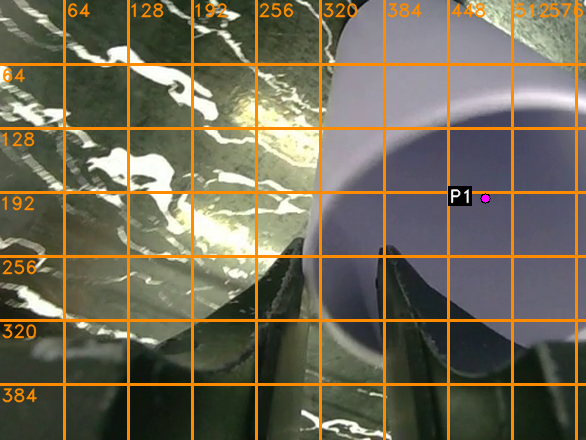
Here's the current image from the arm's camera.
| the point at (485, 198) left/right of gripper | right |
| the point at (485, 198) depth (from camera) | 18.0cm |
